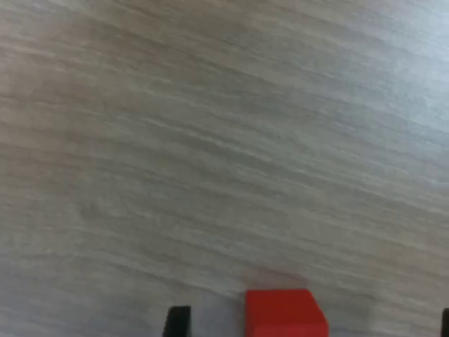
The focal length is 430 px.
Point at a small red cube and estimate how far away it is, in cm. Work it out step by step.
Position in the image: (276, 312)
Opposite edges: (245, 313), (322, 313)
Apparent size = 322 - 245 = 77 px
Physical size ≈ 2.7 cm
Distance = focal length · physical size / apparent size = 430 · 2.7 / 77 = 15.1 cm
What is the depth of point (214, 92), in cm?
15.3
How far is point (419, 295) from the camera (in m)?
0.173
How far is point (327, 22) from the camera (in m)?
0.151
